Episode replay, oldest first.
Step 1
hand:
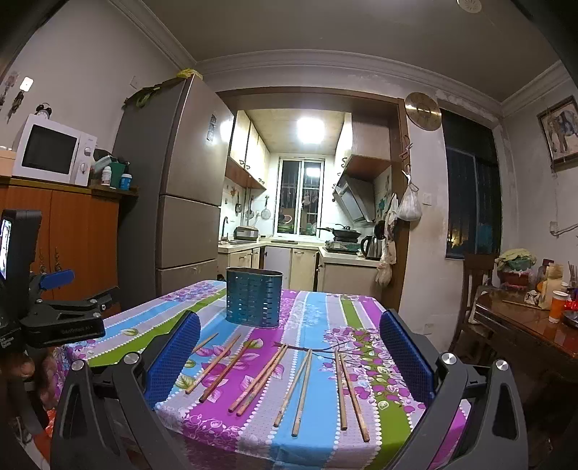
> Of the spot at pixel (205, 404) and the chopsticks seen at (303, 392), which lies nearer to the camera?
the spot at pixel (205, 404)
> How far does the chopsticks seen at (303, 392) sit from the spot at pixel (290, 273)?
about 9.8 ft
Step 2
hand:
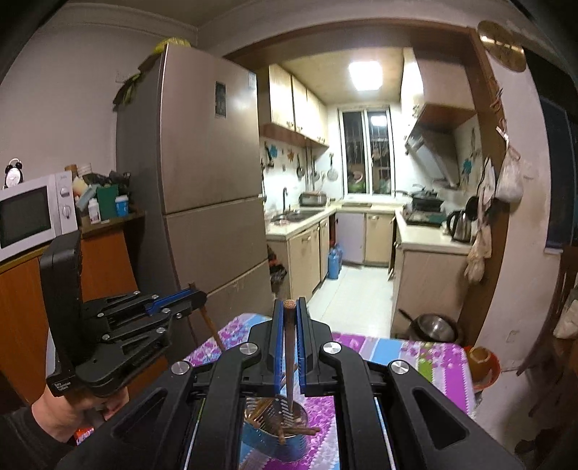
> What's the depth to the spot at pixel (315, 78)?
about 6.3 ft
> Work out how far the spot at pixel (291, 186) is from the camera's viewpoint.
about 9.3 ft
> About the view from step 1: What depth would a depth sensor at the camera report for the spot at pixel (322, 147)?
about 10.7 ft
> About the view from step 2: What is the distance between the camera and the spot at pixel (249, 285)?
about 3.6 ft
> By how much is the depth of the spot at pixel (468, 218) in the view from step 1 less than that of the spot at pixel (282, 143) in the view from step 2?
3.7 ft
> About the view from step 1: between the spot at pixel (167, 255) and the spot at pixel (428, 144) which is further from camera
the spot at pixel (428, 144)
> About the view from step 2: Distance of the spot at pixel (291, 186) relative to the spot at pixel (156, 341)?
about 9.3 ft
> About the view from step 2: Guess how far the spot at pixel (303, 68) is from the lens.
about 5.5 ft
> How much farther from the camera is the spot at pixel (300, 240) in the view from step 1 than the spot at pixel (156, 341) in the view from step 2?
11.6 ft
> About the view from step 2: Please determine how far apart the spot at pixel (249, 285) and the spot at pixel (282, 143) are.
about 6.8 ft
